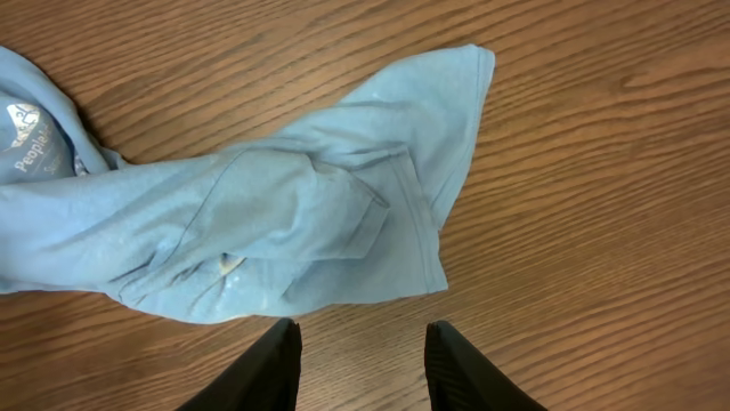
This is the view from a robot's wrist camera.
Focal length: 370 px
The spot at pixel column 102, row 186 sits 8.8 inches from the camera.
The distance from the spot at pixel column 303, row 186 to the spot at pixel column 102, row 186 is 4.8 inches.
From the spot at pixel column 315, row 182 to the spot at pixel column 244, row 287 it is 3.4 inches.
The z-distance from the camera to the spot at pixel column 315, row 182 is 9.3 inches.
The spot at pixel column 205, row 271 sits 9.3 inches from the camera.
